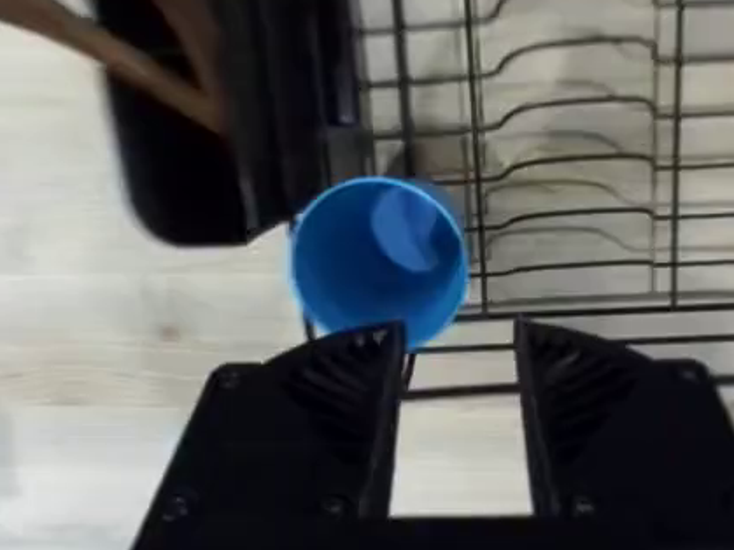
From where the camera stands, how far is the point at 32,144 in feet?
1.38

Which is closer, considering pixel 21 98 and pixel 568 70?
pixel 568 70

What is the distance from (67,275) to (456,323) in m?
0.25

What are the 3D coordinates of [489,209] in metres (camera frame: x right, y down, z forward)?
(0.073, -0.039, 0.375)

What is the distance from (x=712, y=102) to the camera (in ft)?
1.10

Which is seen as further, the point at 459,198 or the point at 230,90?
the point at 459,198

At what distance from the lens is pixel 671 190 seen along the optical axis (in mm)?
352

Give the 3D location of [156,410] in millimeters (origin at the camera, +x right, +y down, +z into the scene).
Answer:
(-140, 92, 455)

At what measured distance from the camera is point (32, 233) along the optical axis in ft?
1.43

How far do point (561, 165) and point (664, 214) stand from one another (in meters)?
0.07

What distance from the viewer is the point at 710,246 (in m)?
0.36

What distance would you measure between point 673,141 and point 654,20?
0.217 feet

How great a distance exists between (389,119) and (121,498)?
0.33m

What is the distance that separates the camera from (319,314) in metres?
0.29

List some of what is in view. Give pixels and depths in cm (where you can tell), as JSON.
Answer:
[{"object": "cup", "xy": [382, 261], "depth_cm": 36.2}, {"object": "rack wires", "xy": [705, 184]}]

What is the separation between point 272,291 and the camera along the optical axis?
0.42 meters

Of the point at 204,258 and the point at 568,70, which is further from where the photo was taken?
the point at 204,258

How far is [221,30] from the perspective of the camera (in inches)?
9.67
